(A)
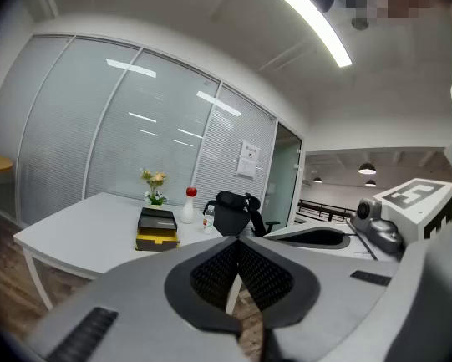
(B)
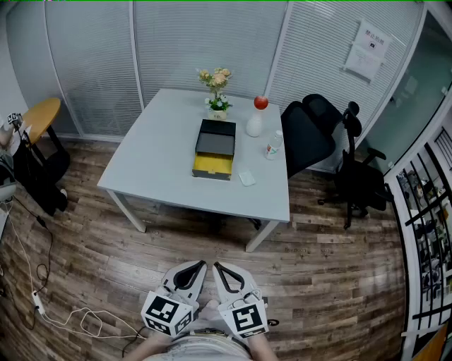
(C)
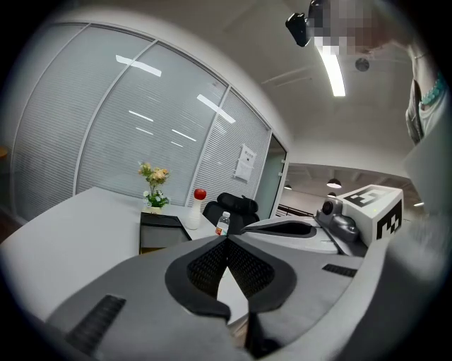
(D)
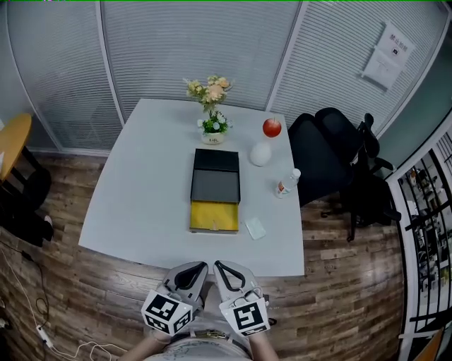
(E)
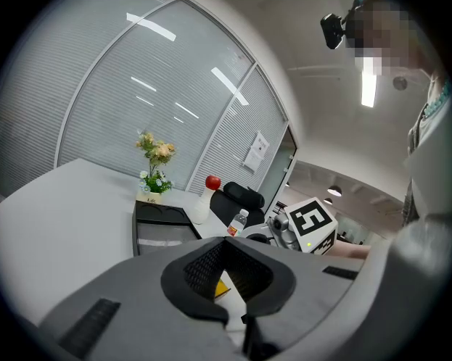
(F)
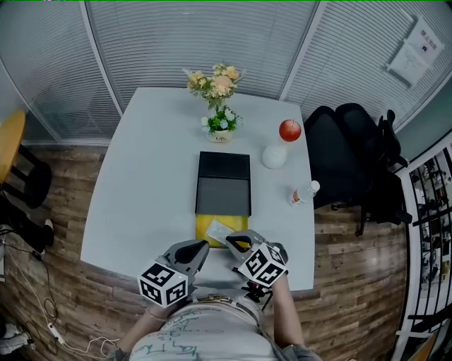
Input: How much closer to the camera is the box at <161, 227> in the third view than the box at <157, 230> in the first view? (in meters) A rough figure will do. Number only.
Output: 0.2
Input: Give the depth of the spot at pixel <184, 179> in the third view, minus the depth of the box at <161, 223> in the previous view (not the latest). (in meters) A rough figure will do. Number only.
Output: 0.8
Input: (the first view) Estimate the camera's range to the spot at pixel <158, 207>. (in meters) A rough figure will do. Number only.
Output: 0.9
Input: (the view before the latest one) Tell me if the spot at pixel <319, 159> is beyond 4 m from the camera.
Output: Nope
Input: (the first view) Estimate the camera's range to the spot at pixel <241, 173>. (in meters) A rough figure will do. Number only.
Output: 1.7
